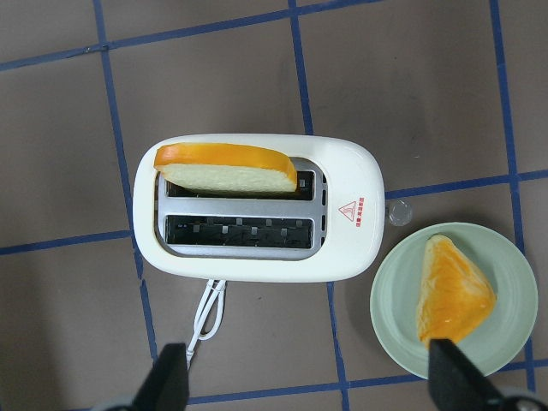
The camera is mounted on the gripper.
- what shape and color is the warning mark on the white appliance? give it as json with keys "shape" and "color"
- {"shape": "triangle", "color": "red"}
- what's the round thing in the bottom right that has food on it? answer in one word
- plate
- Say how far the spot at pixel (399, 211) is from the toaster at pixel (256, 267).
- about 136 mm
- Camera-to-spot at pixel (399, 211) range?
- about 352 mm
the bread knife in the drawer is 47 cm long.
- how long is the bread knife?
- 47 cm long
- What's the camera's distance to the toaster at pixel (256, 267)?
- about 343 mm
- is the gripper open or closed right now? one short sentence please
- the gripper is open.
